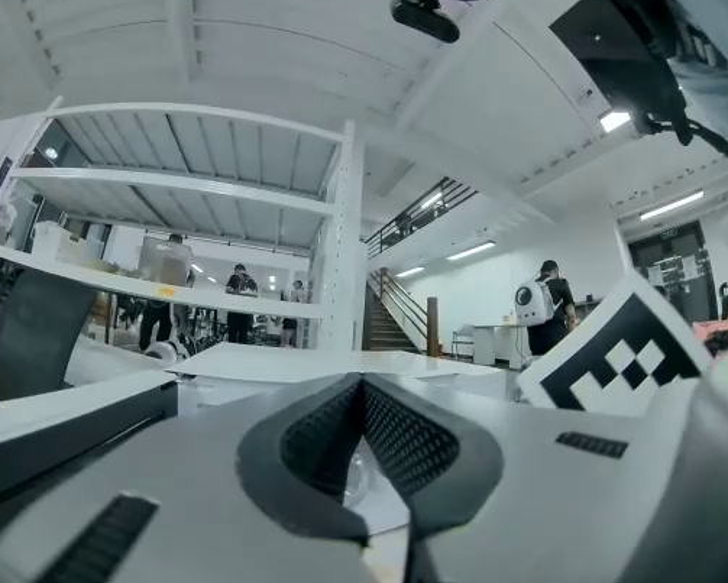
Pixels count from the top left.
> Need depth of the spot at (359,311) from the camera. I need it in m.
about 3.399 m
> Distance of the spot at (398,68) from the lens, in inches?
about 48.3 in
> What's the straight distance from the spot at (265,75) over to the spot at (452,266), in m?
about 4.747 m
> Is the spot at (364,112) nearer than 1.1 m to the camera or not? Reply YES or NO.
NO
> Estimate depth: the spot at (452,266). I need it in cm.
about 481.8 cm
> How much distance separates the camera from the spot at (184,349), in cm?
about 121.7 cm
